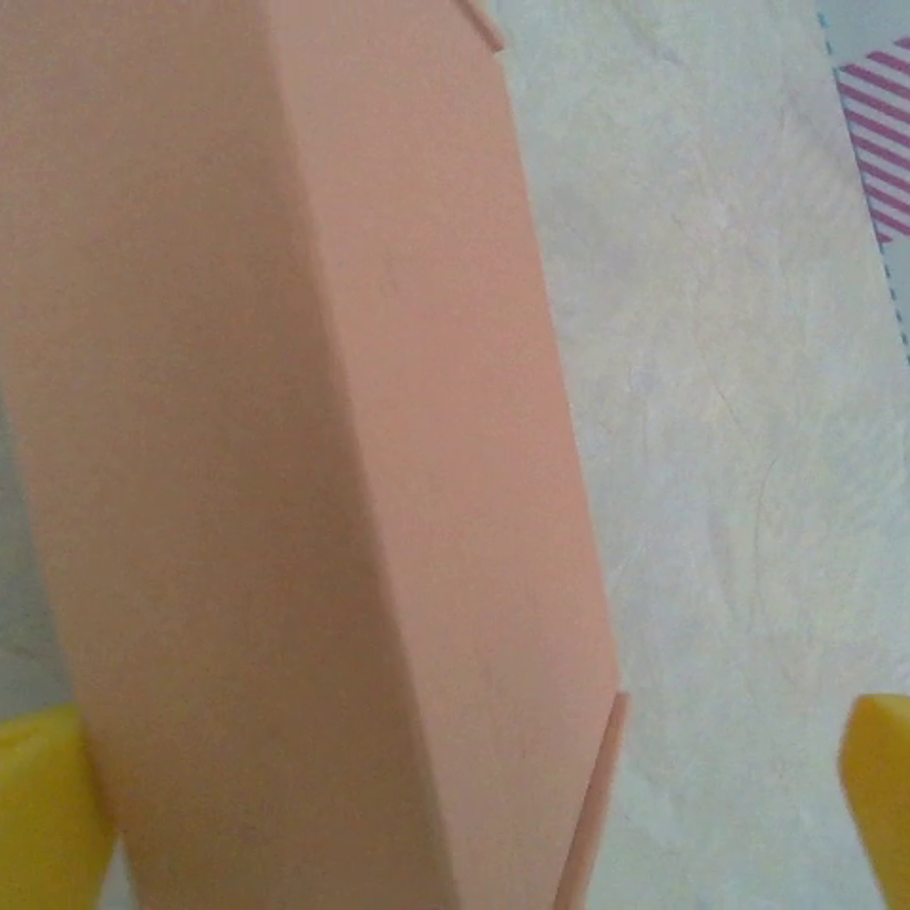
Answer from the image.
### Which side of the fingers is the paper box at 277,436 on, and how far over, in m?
left by 0.020m

